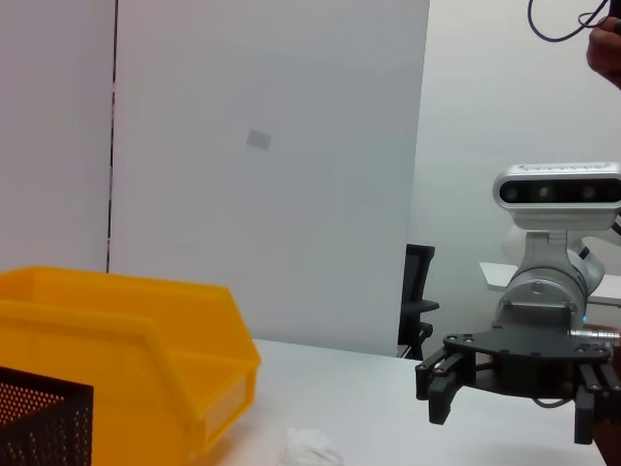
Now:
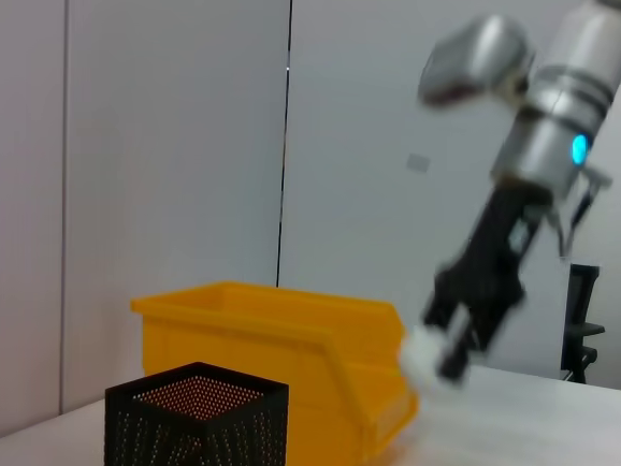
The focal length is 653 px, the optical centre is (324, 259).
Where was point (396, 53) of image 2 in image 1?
[234, 22]
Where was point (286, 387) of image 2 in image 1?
[90, 388]
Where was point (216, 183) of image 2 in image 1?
[28, 153]
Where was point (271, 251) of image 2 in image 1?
[99, 231]
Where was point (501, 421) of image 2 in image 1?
[338, 403]
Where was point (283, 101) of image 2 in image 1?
[109, 66]
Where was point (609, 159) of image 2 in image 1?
[444, 144]
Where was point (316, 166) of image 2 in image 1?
[149, 139]
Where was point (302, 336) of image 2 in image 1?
[119, 327]
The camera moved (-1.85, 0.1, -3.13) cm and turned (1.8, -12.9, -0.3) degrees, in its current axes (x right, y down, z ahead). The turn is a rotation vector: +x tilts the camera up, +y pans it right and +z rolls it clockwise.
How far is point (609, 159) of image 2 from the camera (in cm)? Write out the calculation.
In image 1: (444, 144)
Lens distortion: small
Without the rotation = (444, 144) rotated by (-1.8, 12.9, 0.3) degrees = (605, 159)
Shift in x = 605 - 609 = -4 px, too small to triangulate
Depth ≈ 262.6 cm
